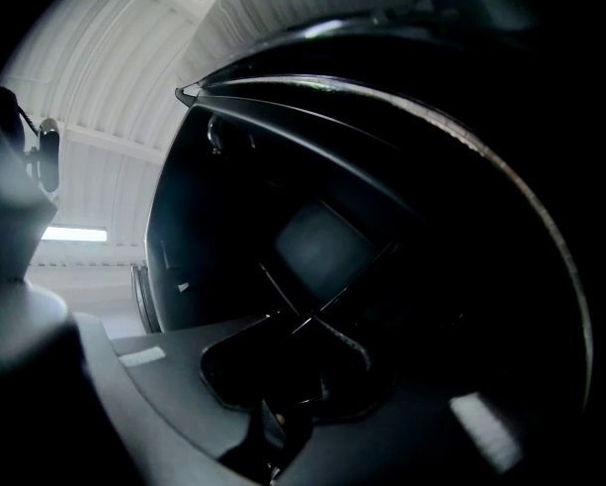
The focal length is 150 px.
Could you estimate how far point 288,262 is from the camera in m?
0.438

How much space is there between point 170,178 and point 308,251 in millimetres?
362

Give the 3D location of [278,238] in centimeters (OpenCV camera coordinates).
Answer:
(-7.7, -1.5, 46.3)

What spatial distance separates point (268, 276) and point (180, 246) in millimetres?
255

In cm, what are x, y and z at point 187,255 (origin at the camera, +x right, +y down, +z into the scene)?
(-27.5, 3.2, 30.4)

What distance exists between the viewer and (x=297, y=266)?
1.385 feet

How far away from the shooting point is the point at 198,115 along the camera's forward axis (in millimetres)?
174

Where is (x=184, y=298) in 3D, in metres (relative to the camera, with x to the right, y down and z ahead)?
(-0.229, 0.108, 0.236)

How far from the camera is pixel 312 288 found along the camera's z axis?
15.51 inches

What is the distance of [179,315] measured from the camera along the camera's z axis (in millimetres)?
207

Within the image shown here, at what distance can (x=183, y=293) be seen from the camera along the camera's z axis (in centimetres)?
24.1

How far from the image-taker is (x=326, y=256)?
37.7cm

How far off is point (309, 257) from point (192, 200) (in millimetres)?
316

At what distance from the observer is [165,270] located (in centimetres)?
24.4

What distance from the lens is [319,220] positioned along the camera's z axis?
0.387 meters
